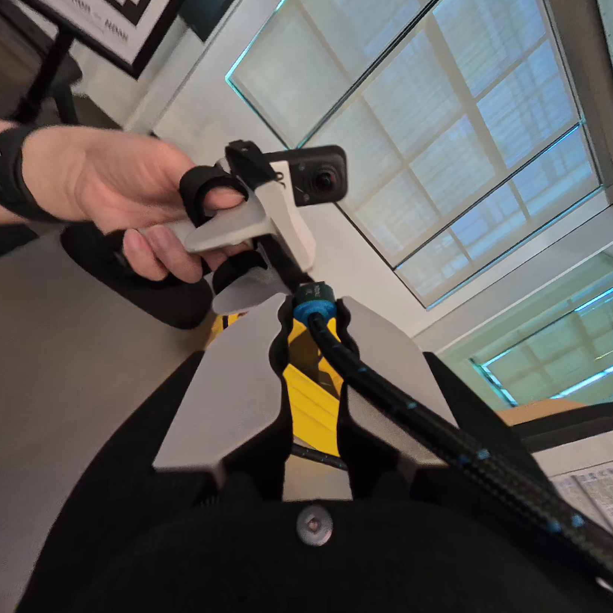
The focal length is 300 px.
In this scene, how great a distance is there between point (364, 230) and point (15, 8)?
2533 millimetres

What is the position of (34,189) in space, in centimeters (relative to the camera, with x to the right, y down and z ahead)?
(-19.0, -8.2, 22.3)

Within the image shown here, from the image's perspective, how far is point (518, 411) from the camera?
443mm

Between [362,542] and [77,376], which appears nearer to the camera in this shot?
[362,542]

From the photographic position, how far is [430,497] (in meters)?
0.057

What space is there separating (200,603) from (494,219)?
3.715 metres

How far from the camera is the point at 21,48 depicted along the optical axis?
77.28 inches

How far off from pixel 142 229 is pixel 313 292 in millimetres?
143

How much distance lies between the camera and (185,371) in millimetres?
88

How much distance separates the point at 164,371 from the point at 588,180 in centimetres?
408.7

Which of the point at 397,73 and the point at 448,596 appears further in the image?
the point at 397,73

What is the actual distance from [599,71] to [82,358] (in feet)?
12.425

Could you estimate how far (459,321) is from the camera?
11.125 feet

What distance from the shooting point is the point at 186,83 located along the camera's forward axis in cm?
234.5

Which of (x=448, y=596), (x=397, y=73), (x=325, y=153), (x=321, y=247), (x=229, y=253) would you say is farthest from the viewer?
(x=321, y=247)

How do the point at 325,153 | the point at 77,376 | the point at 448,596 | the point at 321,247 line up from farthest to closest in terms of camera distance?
the point at 321,247, the point at 77,376, the point at 325,153, the point at 448,596

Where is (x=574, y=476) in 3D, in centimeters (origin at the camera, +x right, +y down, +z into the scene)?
(33.4, 21.0, 35.3)

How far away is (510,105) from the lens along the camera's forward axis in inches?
99.56

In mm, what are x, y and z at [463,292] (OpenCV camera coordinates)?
(1840, -168, 3431)

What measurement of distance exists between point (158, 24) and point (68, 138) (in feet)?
2.270

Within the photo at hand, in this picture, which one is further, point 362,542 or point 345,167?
point 345,167

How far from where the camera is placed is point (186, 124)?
97.87 inches

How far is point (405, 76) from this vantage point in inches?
95.28
